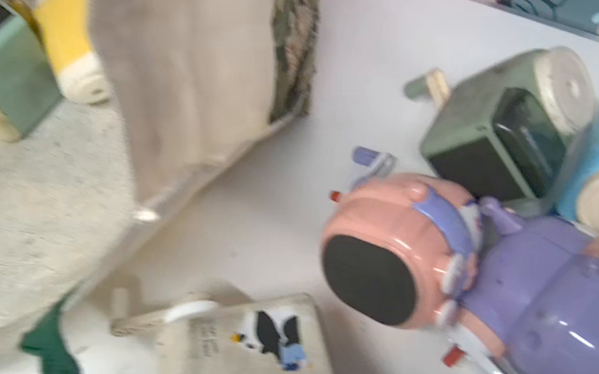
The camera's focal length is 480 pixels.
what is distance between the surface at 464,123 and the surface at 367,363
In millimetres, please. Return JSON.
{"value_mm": 139}
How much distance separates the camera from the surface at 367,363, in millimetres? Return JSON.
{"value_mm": 265}
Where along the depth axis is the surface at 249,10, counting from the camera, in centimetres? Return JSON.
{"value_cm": 25.1}
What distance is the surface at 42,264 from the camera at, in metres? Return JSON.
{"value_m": 0.286}
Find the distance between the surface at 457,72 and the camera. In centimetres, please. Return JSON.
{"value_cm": 41.1}
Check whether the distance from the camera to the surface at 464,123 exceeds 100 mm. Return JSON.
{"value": true}
